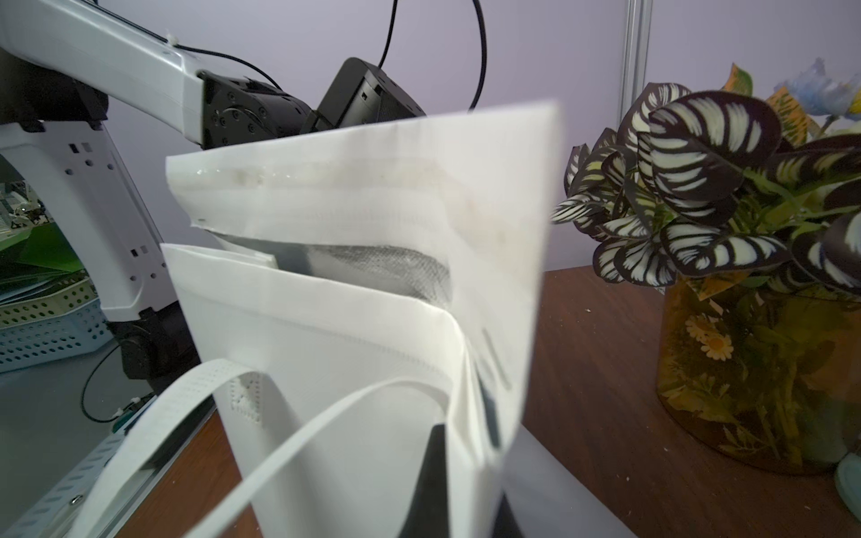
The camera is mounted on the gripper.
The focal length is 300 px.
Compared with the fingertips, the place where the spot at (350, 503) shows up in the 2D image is lower.
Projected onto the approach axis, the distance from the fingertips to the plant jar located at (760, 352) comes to 4.8 inches.
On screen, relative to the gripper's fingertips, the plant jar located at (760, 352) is higher.
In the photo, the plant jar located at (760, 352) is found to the right of the gripper.
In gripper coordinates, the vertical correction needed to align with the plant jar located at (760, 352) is 2.7 inches down.
